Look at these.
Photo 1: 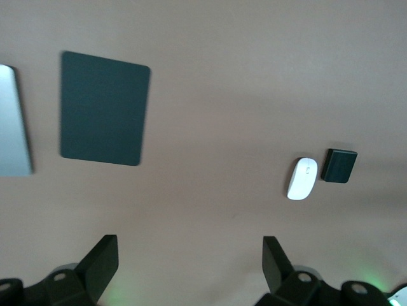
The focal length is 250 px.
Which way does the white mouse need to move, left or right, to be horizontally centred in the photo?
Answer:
left
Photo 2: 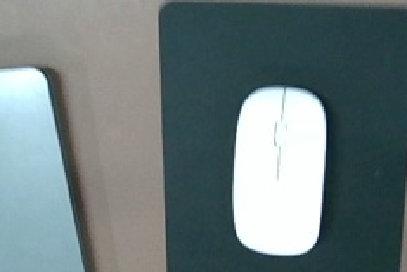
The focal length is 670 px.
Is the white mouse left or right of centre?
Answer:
right
